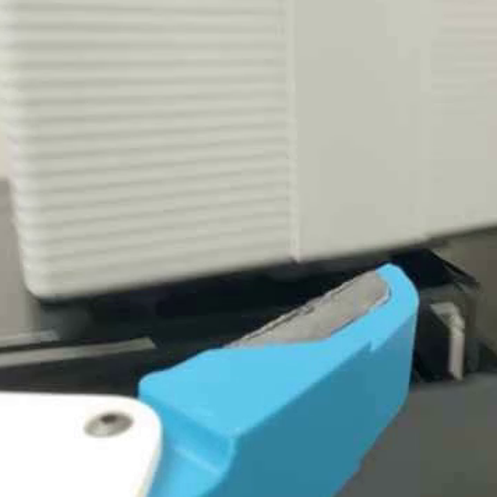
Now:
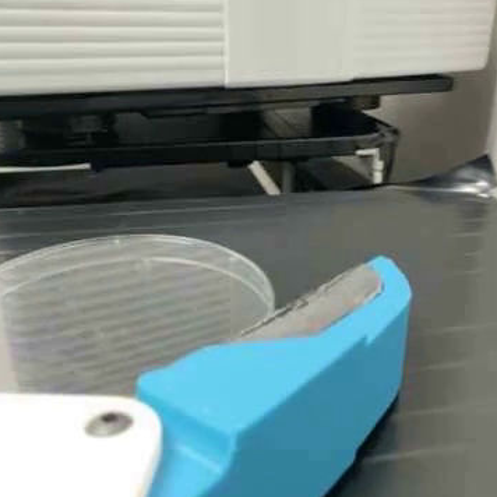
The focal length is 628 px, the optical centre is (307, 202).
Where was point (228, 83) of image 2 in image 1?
[298, 257]
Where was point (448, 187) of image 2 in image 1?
out of view
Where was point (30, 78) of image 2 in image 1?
[95, 277]
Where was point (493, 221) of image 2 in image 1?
out of view
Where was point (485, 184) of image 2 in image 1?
out of view
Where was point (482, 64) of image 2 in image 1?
out of view
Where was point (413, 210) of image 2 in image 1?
out of view
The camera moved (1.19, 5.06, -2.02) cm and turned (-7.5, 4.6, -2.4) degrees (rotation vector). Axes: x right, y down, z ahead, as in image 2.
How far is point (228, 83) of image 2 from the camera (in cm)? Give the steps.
In image 1: (298, 257)
Lens distortion: small
Corrected for the turn = (298, 257) rotated by (7.5, -4.6, 2.4) degrees = (247, 173)
Shift in y = 173 - 83 = 90 px
Pixels from centre = 173 - 202 = -29 px
Depth = (focal length * move down - pixels from centre * move ahead) / shift = (628 * 5.06 - (-29) * (-2.02)) / 90 = (3177.68 - 58.58) / 90 = 3119.1 / 90 = 34.7 cm
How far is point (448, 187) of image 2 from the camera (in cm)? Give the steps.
In image 1: out of view, so can't triangulate
Depth by eye: about 30.3 cm
